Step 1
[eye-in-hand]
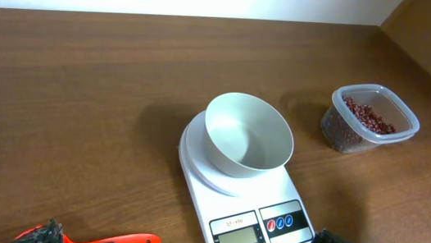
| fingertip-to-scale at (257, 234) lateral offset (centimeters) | right: 8 |
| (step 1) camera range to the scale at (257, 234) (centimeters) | 33 |
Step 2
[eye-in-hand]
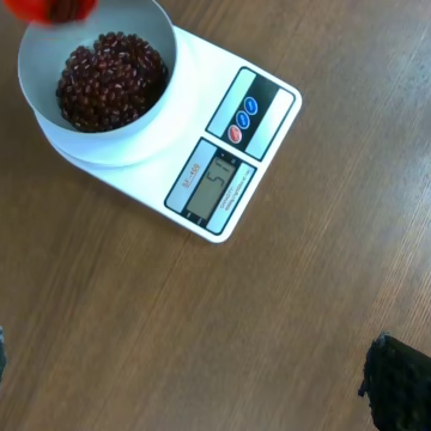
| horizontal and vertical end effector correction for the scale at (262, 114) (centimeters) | right: 6; up: 0 |
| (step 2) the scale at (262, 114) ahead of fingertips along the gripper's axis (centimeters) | 27 |
